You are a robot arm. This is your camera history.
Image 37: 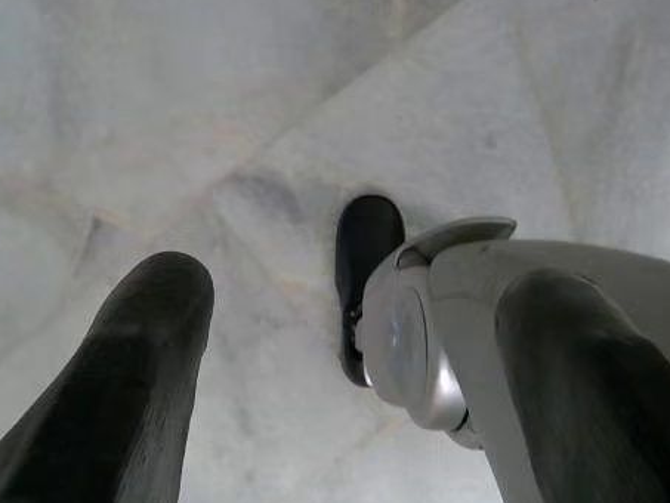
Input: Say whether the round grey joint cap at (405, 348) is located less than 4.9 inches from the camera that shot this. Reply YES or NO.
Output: NO
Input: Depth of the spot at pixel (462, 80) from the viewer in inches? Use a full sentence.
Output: The range from the camera to the spot at pixel (462, 80) is 24.3 inches.
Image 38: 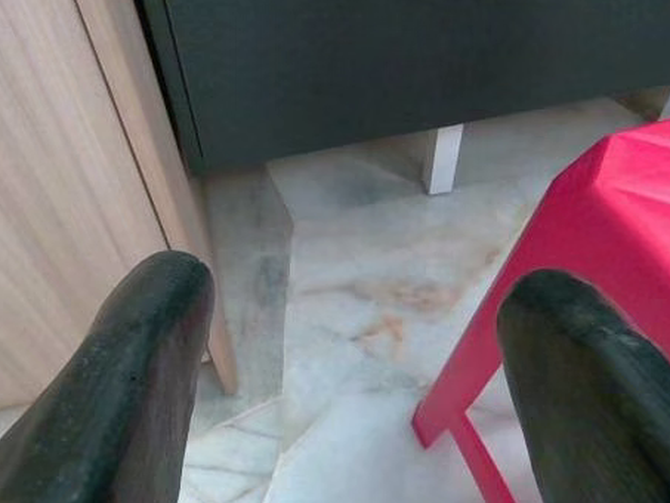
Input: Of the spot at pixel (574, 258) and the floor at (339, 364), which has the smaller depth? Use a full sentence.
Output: In this photo, of the spot at pixel (574, 258) and the floor at (339, 364), the one closer to the camera is the spot at pixel (574, 258).
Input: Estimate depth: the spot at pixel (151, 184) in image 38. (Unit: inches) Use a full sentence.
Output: The camera is separated from the spot at pixel (151, 184) in image 38 by 18.2 inches.
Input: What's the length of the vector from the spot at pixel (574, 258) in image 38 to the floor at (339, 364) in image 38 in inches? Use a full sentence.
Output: Taking depth into account, the spot at pixel (574, 258) in image 38 and the floor at (339, 364) in image 38 are 18.1 inches apart.
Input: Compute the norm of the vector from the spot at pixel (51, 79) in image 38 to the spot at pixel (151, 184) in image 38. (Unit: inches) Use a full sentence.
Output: Measured in 3D, the distance from the spot at pixel (51, 79) in image 38 to the spot at pixel (151, 184) in image 38 is 4.3 inches.
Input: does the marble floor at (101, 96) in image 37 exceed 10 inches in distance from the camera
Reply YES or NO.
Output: YES
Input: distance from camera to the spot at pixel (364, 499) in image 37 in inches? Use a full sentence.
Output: The distance between the lens and the spot at pixel (364, 499) in image 37 is 25.5 inches.
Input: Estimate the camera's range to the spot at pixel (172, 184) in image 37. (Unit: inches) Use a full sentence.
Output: The spot at pixel (172, 184) in image 37 sits 24.7 inches from the camera.
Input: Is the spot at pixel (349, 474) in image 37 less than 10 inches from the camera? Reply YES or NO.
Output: NO
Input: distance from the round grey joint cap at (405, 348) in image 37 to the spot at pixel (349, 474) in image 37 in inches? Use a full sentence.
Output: The vector from the round grey joint cap at (405, 348) in image 37 to the spot at pixel (349, 474) in image 37 has a length of 15.3 inches.
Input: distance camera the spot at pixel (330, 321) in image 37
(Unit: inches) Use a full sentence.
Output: In camera coordinates, the spot at pixel (330, 321) in image 37 has a depth of 25.0 inches.
